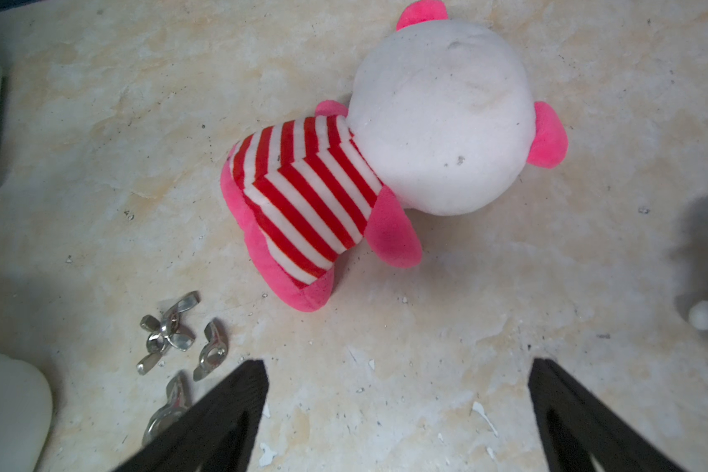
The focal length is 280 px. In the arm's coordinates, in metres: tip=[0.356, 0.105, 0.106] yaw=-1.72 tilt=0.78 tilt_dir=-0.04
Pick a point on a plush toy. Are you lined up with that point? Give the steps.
Plush toy: pixel (437, 136)
Where the gripper would land if lowered straight down: (405, 345)
Gap right in the image: about 0.022 m
Gap up in the image: about 0.095 m
Image right, in the arm's axes = (cos(yaw), sin(yaw)) = (cos(-1.72), sin(-1.72)) = (-0.149, -0.989)
Image up, in the arm's axes = (-sin(yaw), cos(yaw)) = (0.989, -0.149)
Move = gap right * image right + gap up * image up = 0.022 * (-0.149, -0.989) + 0.095 * (0.989, -0.149) = (0.091, -0.036) m
New position = tip + move = (0.356, 0.105) + (0.091, -0.036) = (0.447, 0.069) m
Length of the move = sqrt(0.091^2 + (-0.036)^2) = 0.098 m
Lined up (within 0.02 m)? 0.098 >= 0.02, so no
